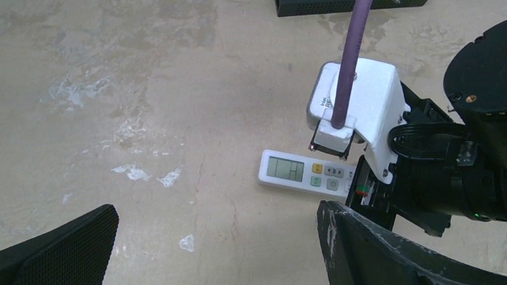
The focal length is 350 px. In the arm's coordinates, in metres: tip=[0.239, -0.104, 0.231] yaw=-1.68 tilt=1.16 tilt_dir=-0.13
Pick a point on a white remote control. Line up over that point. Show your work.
White remote control: at (293, 171)
Where the gripper would land: (217, 241)
Gap right in the picture ≈ 0.077 m
Gap up in the picture ≈ 0.070 m
Picture right, in the arm's axes = (cos(yaw), sin(yaw)) = (cos(-1.68), sin(-1.68)) = (-0.109, -0.994)
Picture up, in the arm's axes = (-sin(yaw), cos(yaw)) = (0.994, -0.109)
Move = gap right * picture right + gap up * picture up = 0.077 * (-0.109, -0.994) + 0.070 * (0.994, -0.109) = (0.061, -0.084) m
New position = tip + move = (0.239, -0.104) + (0.061, -0.084) = (0.300, -0.188) m
Length of the move = sqrt(0.061^2 + (-0.084)^2) = 0.104 m
Lined up to begin with (within 0.02 m)? 0.104 >= 0.02, so no
